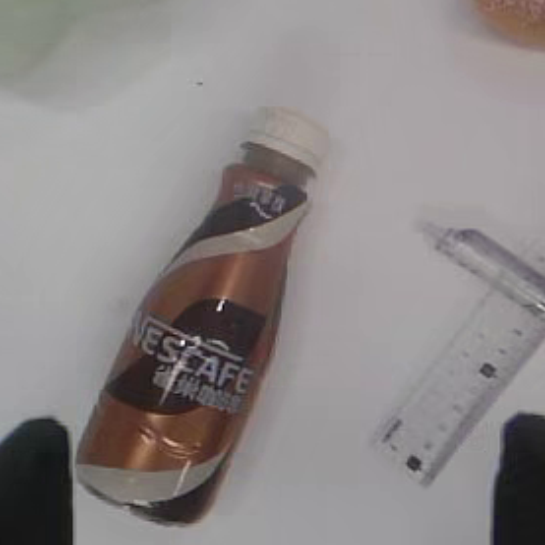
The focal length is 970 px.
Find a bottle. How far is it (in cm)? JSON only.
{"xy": [193, 361], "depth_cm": 35.8}
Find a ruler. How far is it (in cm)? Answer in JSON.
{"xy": [504, 333], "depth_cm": 40.0}
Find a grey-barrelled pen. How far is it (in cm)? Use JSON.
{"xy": [465, 244], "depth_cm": 40.2}
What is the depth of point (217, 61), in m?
0.422
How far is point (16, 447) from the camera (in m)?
0.108
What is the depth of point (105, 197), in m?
0.422
